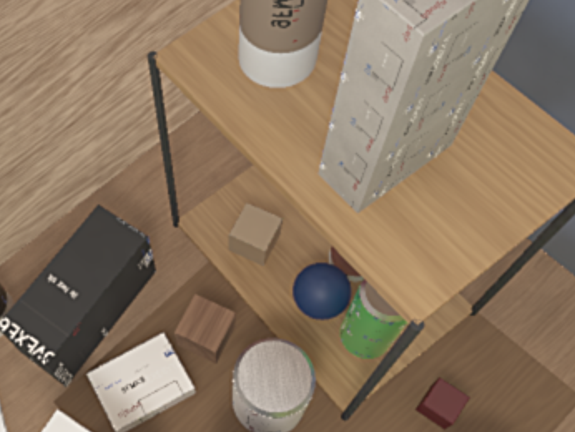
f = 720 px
Check whether the distance from the camera to point (323,313) is below 100 cm. -> Yes.
Find the depth of the cube near (255,233). In centimeters, please. -> 78.8 cm.
What's farther from the viewpoint: point (285,148) or point (353,333)? -> Point (353,333).
between point (511,158) and point (564,108) which is further from camera -> Point (564,108).
What's the distance between point (205,250) and the cube near (255,233) in centimeters? -> 7.0 cm.
In terms of depth, which comes first from the camera: point (205,250) or point (396,52)? -> Point (396,52).
For the log: distance between point (396,52) and point (323,313) in centimeters? -> 42.2 cm.
